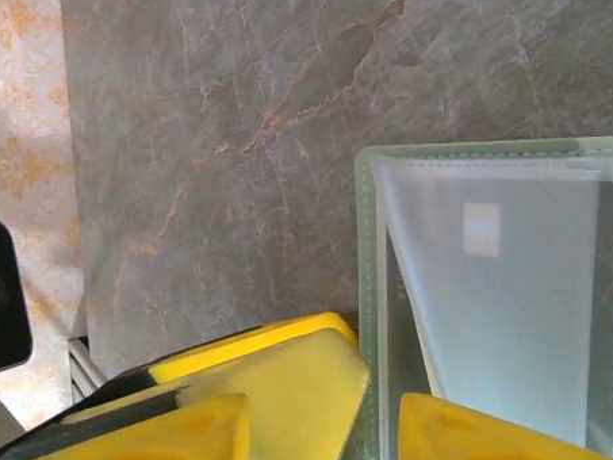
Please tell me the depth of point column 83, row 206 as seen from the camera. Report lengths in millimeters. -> 446 millimeters, roughly.
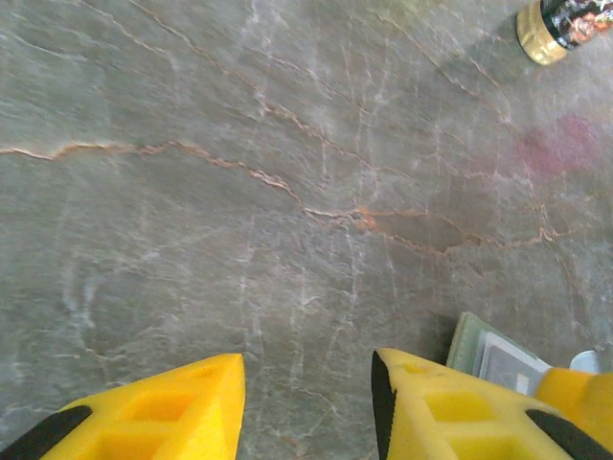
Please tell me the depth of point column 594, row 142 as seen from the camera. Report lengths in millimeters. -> 258 millimeters, roughly.
